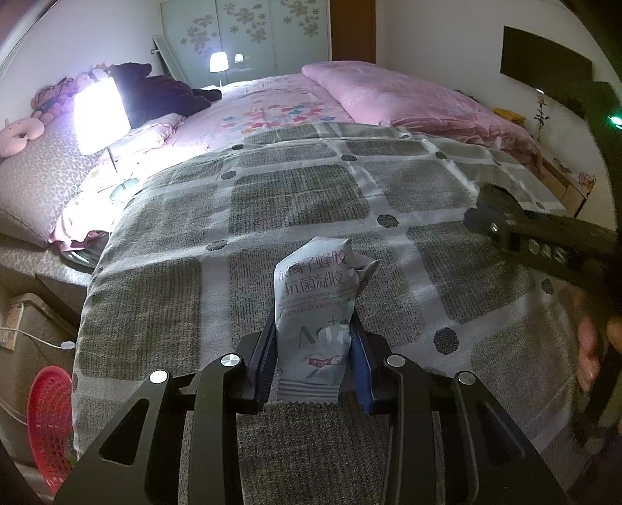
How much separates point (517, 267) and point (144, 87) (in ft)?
5.048

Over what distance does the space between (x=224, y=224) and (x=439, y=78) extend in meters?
3.139

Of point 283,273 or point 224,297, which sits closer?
point 283,273

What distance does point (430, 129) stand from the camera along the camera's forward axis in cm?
49.3

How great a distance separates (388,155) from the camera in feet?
0.810

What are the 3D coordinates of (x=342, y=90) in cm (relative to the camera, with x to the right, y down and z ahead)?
(11.8, -62.7, 73.2)

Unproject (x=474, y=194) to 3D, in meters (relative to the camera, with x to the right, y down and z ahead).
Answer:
(0.168, -0.066, 0.200)

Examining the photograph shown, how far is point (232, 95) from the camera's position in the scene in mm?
1201

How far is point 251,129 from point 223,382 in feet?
2.623

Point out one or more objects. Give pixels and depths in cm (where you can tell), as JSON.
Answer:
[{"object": "red basket", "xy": [51, 423]}, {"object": "lit lamp", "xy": [101, 115]}, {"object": "wide bed", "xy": [271, 116], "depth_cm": 76.8}, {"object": "pink quilt", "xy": [408, 104], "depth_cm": 52.7}, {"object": "grey checked blanket", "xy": [311, 217], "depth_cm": 17.7}, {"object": "wardrobe", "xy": [253, 35]}]

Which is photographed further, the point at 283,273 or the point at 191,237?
the point at 191,237

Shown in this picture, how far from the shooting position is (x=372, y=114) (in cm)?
54.4

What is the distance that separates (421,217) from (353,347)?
0.131 m

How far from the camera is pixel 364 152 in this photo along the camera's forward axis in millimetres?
249

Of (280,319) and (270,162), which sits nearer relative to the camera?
(280,319)

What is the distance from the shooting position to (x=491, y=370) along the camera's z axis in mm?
100

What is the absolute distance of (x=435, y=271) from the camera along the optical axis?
0.144m

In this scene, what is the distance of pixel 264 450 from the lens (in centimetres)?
8.4
